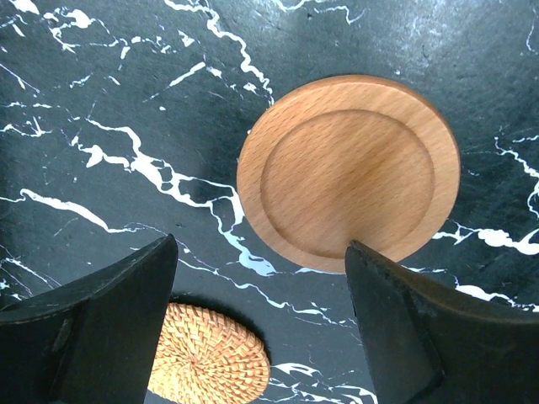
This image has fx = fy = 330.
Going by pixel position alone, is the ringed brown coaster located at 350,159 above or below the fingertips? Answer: above
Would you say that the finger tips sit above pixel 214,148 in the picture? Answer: no
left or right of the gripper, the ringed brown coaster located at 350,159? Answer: right
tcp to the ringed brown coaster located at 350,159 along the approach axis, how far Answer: 17 mm
